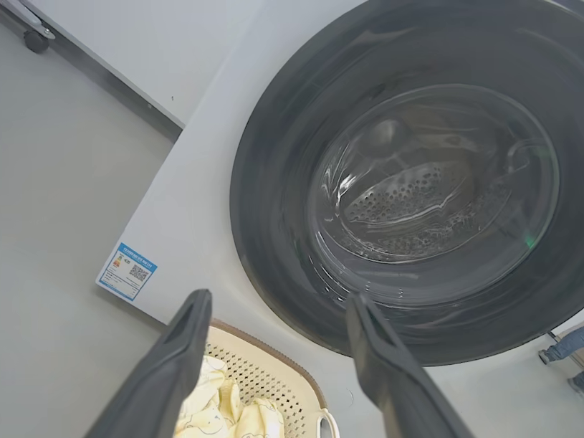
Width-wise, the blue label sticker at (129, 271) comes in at 0.062 metres.
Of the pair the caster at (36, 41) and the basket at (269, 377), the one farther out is the caster.
